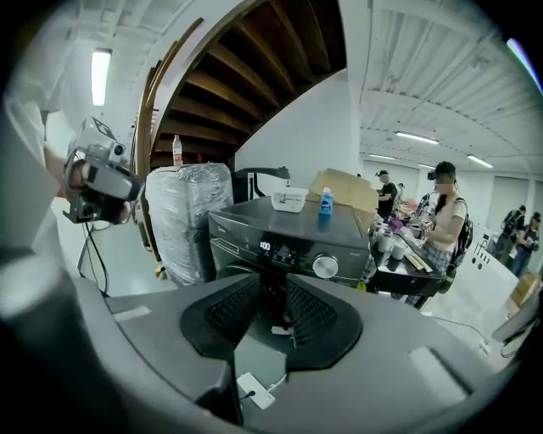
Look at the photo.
Determine the additional camera distance of the surface at column 297, row 113 over the surface at column 194, row 250. Answer in inches. Digits only. Answer: 26.8
Tell me the distance from the viewpoint to the surface at column 208, row 189. Answer in inches. Digits only. Answer: 31.7
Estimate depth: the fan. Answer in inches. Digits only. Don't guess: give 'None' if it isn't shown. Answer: None
Check whether the camera can see a black washing machine. Write 1 for yes and 0 for no. Answer: 1
Find the shiny metallic dial. Give the pixel, then the depth in inches. Don't guess: give 'None' if it isn't shown. Answer: column 324, row 266, 11.6 inches
